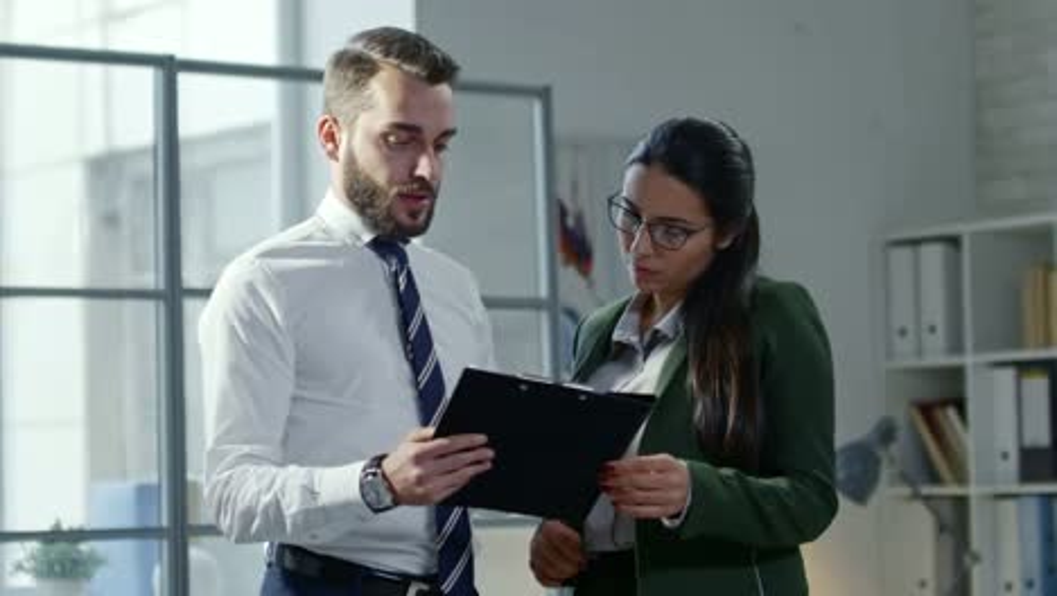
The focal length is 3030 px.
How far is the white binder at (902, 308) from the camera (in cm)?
887.2
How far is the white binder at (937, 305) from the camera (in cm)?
878.2
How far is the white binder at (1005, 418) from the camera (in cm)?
848.4
